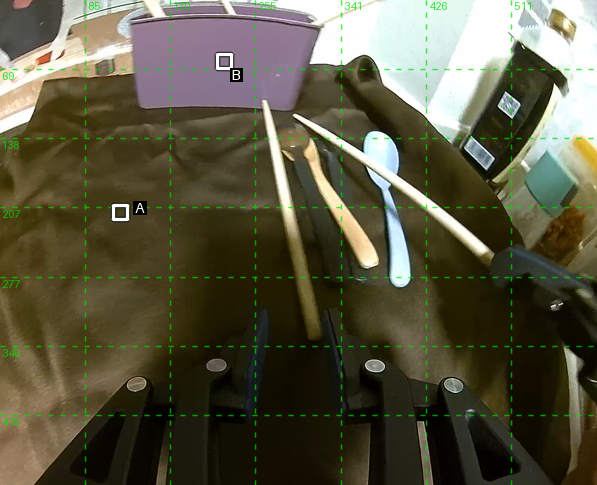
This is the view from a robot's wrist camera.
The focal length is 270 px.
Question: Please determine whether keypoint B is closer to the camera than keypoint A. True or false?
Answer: False.

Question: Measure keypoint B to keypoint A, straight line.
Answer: 166 mm.

